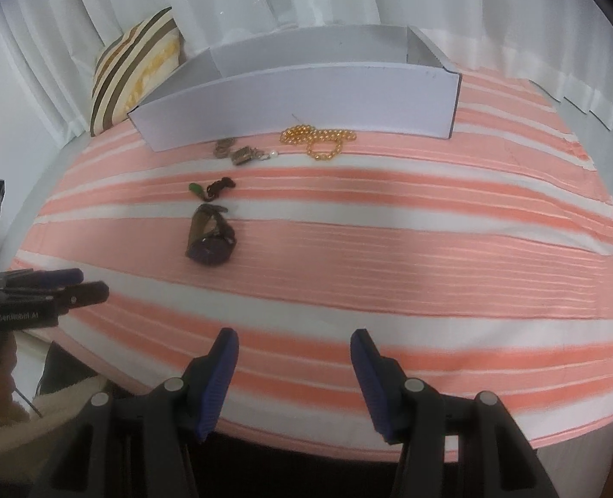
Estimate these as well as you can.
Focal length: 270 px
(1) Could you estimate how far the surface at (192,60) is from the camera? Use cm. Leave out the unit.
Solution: 43
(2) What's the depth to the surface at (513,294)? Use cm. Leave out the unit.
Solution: 18
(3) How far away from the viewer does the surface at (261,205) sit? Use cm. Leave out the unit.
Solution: 27
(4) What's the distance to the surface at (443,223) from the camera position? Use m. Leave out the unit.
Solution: 0.23
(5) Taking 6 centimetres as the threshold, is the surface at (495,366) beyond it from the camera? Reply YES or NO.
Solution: YES
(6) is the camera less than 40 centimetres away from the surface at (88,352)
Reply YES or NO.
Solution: YES
